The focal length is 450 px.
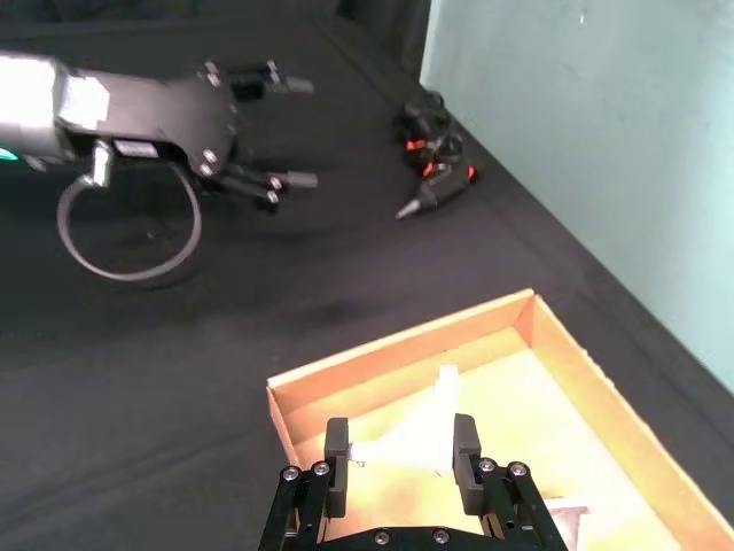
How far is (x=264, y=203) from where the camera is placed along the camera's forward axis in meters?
0.28

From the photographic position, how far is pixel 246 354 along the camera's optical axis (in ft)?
1.00

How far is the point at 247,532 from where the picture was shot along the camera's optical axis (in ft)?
0.79

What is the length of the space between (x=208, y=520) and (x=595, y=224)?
70.3cm

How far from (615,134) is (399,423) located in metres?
0.59

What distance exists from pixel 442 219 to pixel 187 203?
0.748 feet

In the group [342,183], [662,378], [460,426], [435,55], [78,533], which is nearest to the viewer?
[460,426]

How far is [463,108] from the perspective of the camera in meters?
0.94

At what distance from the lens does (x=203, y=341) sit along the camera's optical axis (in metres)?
0.31

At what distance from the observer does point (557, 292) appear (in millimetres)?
388

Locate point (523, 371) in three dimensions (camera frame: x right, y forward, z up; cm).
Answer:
(11.6, 33.0, -7.0)

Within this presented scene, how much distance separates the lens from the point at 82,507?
0.23m

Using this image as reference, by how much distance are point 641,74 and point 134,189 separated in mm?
641

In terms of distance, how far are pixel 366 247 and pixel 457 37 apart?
2.354 ft

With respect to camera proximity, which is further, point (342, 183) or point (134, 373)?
point (342, 183)

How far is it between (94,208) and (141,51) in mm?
287

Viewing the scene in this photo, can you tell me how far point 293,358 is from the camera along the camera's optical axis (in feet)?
1.02

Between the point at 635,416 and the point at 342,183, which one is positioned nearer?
the point at 635,416

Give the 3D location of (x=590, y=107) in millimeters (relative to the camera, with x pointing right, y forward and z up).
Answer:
(342, 684, 258)

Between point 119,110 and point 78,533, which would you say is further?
point 119,110

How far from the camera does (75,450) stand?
252mm

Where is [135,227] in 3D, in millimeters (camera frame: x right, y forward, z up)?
(-183, 359, 39)

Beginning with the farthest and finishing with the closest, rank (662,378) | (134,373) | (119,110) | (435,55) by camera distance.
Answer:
(435,55)
(662,378)
(134,373)
(119,110)
